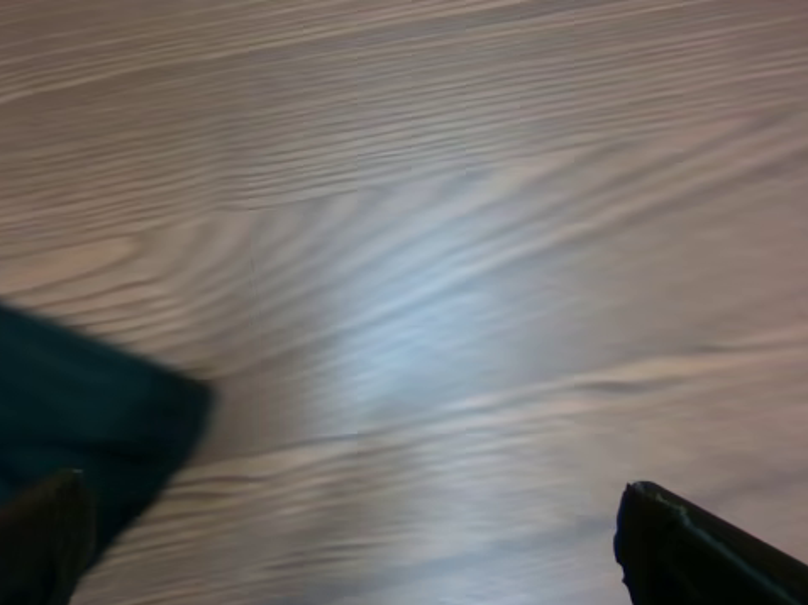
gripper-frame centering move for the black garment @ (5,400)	17.0 cm left, 8.4 cm down
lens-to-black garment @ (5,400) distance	26.3 cm
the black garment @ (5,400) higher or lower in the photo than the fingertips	higher
